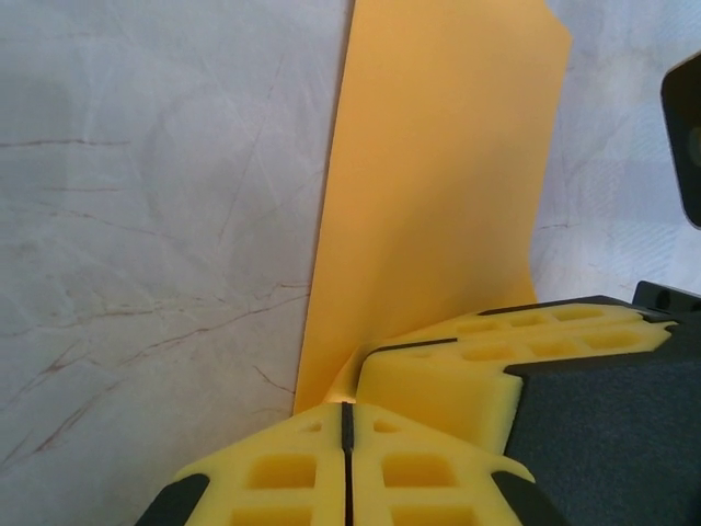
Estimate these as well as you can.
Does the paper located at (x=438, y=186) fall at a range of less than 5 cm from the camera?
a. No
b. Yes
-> a. No
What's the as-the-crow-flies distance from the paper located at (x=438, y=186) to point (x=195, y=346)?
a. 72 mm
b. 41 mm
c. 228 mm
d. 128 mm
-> a. 72 mm
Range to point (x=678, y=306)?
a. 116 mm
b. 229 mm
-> a. 116 mm
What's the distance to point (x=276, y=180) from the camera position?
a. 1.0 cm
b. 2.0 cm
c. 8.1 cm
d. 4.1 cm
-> c. 8.1 cm
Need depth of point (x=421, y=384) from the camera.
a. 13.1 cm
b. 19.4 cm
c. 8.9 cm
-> c. 8.9 cm
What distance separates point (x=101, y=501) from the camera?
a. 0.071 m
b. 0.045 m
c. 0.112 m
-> a. 0.071 m
